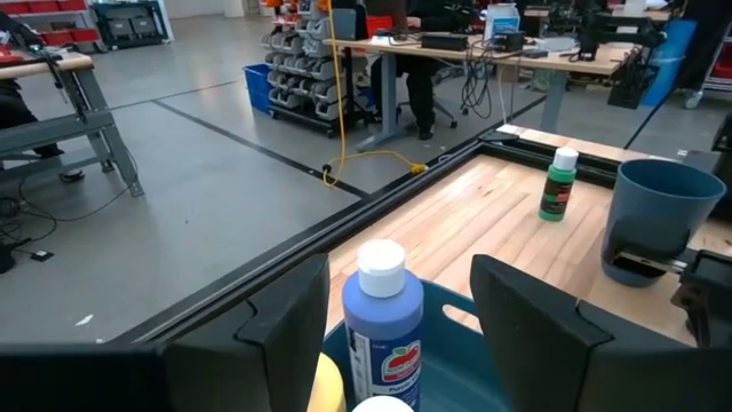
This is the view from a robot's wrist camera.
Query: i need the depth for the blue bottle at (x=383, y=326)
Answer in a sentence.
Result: The depth of the blue bottle at (x=383, y=326) is 20.5 cm.
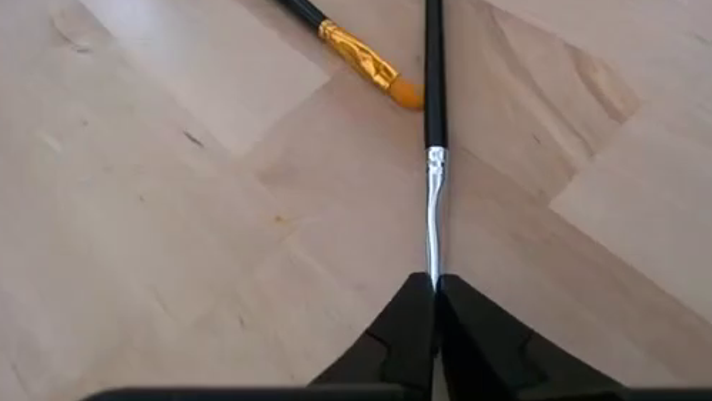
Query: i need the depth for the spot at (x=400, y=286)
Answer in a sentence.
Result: The depth of the spot at (x=400, y=286) is 10.0 cm.
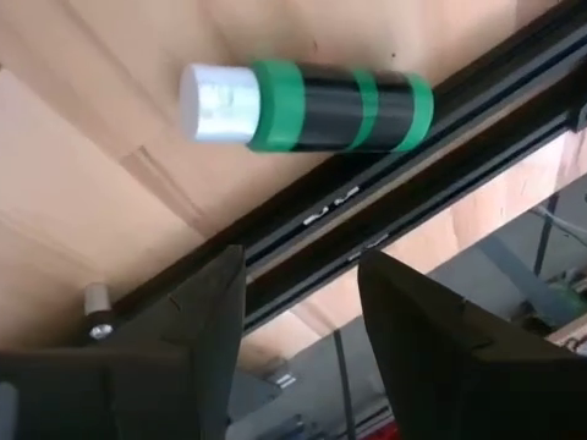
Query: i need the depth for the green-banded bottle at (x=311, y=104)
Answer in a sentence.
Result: The depth of the green-banded bottle at (x=311, y=104) is 13.9 cm.
